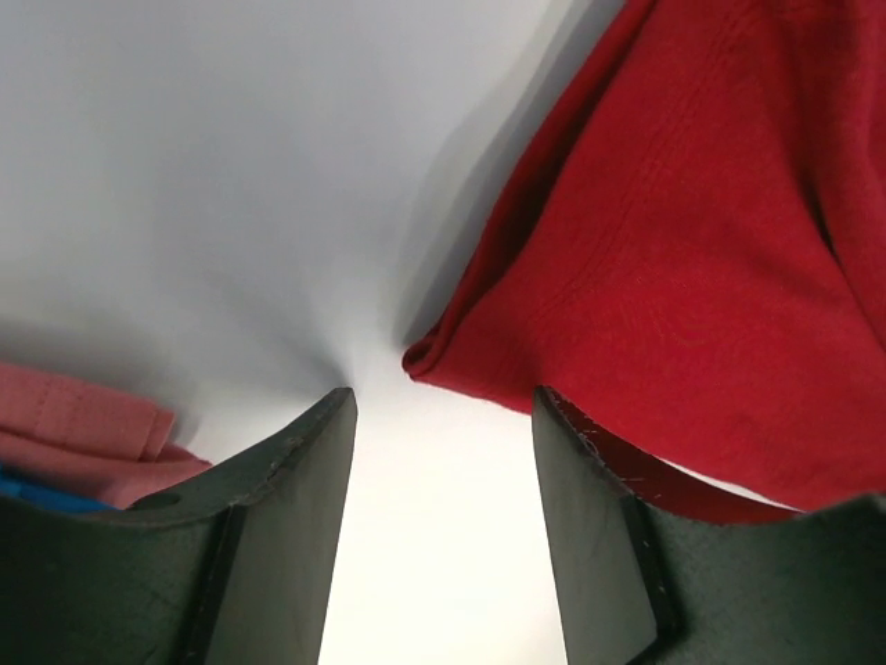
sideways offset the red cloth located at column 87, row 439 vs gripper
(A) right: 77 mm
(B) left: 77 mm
(B)
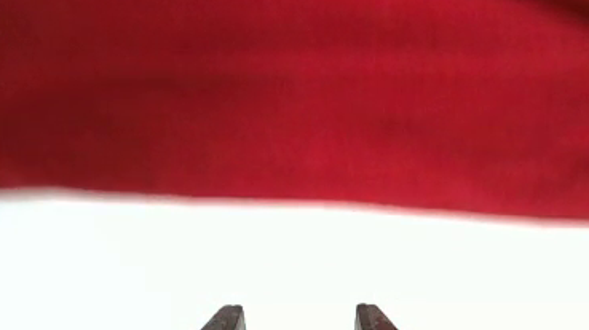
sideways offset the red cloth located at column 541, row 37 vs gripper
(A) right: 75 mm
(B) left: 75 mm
(A)
